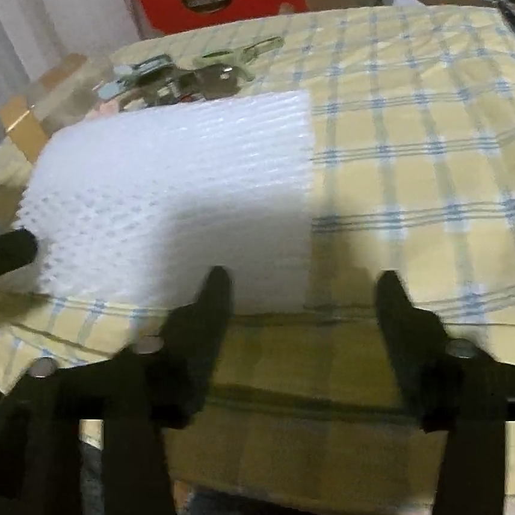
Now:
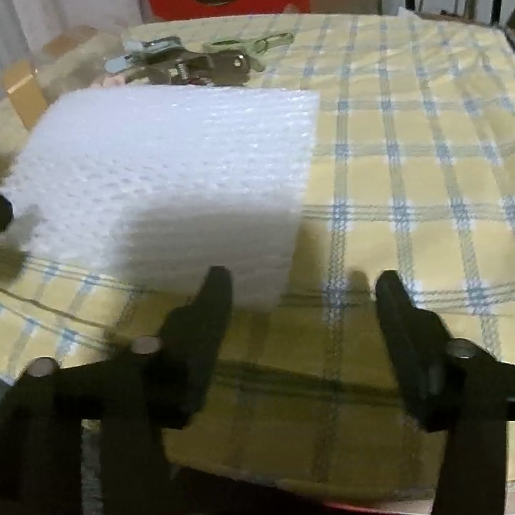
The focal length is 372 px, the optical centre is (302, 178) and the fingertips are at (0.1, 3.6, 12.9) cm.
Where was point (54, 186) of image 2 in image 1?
[65, 225]
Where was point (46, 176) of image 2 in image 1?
[55, 215]
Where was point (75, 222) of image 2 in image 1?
[92, 256]
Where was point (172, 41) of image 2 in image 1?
[162, 60]
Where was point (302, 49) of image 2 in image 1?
[291, 52]
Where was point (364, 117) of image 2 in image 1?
[354, 118]
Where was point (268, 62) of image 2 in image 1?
[257, 70]
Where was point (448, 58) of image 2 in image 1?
[440, 45]
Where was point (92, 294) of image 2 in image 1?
[98, 322]
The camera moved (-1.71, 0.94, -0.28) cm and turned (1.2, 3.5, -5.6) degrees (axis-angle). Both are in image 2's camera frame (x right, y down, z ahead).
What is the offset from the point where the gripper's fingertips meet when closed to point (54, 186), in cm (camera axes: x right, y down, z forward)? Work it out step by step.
Same point in image 1: (65, 225)
Lens distortion: too large to triangulate
Depth ≈ 17.3 cm
Right of the camera ≈ -13.8 cm
Down from the camera ≈ 0.4 cm
From the fingertips = (right, down, depth) - fingertips = (-13.8, 0.4, 17.3) - (0.1, 3.6, 12.9) = (-13.9, -3.2, 4.4) cm
Between the fingers? no
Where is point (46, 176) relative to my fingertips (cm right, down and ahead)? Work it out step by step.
Same point in image 1: (55, 215)
Lens distortion: too large to triangulate
Depth ≈ 17.6 cm
Right of the camera ≈ -14.7 cm
Down from the camera ≈ -0.1 cm
From the fingertips = (right, down, depth) - fingertips = (-14.7, -0.1, 17.6) - (0.1, 3.6, 12.9) = (-14.8, -3.7, 4.7) cm
Between the fingers? no
